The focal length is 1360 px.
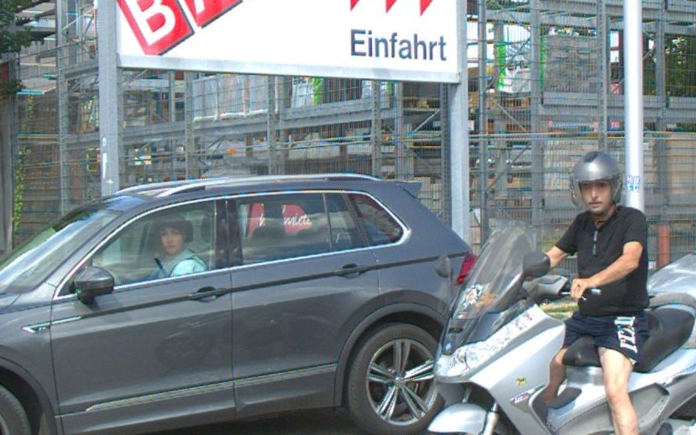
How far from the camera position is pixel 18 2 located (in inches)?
1016

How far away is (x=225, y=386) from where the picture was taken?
798 cm

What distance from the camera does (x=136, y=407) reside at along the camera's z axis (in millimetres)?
7789

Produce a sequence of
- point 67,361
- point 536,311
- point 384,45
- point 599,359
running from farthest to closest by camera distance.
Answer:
point 384,45
point 67,361
point 599,359
point 536,311

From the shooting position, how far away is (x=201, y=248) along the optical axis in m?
8.41

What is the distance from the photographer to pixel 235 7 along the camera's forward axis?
1303cm

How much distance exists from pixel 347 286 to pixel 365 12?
6.05 m

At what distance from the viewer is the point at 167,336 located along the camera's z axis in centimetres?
779

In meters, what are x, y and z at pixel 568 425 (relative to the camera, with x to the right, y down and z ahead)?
(1.07, 0.96, 6.57)

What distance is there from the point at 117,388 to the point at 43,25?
75.8 feet

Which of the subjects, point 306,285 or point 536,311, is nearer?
point 536,311

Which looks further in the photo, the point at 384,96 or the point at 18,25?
the point at 18,25

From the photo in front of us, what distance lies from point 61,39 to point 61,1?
2.07m

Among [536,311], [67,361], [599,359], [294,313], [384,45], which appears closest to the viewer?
[536,311]

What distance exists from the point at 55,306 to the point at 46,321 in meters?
0.10

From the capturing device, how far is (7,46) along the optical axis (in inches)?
1041

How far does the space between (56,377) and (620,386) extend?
3144mm

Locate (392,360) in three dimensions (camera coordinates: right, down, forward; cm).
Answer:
(28, 86, 852)

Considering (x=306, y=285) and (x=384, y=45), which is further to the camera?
(x=384, y=45)

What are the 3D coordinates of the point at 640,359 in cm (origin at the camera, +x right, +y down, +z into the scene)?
(144, 67, 667)

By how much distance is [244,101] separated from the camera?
66.1ft

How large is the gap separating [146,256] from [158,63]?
145 inches

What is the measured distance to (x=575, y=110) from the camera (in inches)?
653
